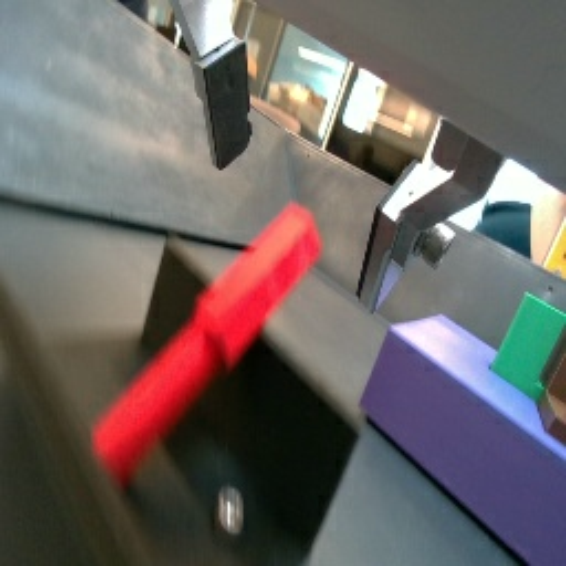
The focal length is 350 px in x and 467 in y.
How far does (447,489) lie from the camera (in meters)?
0.220

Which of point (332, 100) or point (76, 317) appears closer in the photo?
point (76, 317)

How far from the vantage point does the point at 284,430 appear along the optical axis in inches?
5.33

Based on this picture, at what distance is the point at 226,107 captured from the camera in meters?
0.151

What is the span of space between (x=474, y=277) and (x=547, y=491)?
1.119 ft

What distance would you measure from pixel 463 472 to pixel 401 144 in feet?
8.081

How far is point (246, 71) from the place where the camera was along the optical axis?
0.151 m

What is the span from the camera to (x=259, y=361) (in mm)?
143

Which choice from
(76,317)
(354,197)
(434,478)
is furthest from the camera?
(354,197)

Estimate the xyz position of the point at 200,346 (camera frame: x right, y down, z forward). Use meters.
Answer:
(-0.027, 0.017, 0.122)

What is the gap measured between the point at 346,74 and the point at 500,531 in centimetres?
274.3

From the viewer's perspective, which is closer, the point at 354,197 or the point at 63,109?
the point at 63,109

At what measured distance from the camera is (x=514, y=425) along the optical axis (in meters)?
0.195

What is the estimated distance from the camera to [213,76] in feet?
0.456

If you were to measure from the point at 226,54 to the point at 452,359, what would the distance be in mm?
212

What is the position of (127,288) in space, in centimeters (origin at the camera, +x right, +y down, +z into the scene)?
(-10.3, 0.3, 23.6)

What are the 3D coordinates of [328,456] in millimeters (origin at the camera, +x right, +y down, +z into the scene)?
(19, 48, 125)

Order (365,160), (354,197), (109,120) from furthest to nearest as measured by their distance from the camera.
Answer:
(365,160) > (354,197) > (109,120)

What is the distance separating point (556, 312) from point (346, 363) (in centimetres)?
16.5

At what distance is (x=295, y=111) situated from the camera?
278.9 cm

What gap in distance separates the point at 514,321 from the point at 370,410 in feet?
0.460

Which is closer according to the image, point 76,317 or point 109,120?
point 76,317

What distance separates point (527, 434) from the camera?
7.54 inches
